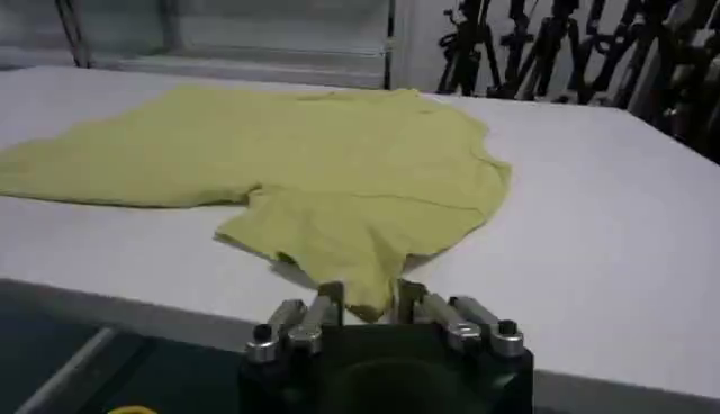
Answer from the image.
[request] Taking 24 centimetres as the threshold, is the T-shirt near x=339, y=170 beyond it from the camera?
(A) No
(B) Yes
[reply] (B)
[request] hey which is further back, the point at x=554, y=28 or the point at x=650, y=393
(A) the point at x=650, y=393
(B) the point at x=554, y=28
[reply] (B)
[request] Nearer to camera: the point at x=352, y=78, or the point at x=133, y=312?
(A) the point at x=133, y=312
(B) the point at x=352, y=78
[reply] (A)
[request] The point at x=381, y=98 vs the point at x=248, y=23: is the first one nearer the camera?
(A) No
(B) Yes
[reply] (B)
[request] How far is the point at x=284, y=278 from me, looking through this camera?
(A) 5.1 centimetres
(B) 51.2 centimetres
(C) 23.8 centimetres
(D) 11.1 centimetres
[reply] (C)
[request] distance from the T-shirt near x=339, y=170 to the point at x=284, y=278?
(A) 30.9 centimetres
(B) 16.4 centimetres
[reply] (B)
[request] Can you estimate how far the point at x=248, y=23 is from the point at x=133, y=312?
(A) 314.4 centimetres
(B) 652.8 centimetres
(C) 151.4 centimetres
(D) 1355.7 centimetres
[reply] (C)
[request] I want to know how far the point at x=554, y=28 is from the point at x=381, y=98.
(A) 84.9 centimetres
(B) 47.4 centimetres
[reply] (A)
